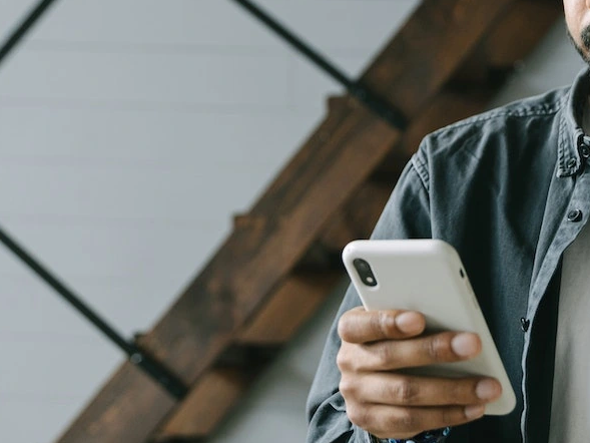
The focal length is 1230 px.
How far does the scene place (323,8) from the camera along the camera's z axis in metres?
3.35

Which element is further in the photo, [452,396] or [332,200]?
[332,200]

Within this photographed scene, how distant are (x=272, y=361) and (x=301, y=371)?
0.26 ft

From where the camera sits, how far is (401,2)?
3.33 m

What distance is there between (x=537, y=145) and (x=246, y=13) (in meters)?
2.13

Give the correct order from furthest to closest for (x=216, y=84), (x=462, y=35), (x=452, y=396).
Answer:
(x=216, y=84), (x=462, y=35), (x=452, y=396)

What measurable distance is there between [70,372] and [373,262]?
2.42 meters

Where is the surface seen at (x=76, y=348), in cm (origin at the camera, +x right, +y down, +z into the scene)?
(-60, 35, 338)

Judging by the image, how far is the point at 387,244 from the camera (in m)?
1.07

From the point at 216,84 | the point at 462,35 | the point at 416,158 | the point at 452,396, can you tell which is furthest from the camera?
the point at 216,84

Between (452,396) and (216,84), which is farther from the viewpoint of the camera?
(216,84)

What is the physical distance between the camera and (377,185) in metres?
3.01

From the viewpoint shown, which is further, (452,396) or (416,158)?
(416,158)

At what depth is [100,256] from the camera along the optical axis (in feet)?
11.1

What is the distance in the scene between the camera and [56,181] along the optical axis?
341cm

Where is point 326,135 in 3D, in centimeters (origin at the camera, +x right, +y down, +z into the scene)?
(7, -19, 276)

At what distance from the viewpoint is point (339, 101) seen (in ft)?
9.17

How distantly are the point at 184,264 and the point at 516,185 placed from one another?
2141 millimetres

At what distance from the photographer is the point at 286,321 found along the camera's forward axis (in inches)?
122

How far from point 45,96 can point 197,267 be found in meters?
0.64

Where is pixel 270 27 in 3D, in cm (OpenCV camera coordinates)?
(-6, -45, 284)

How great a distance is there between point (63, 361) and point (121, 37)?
905 mm

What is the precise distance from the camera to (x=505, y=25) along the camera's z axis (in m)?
3.03
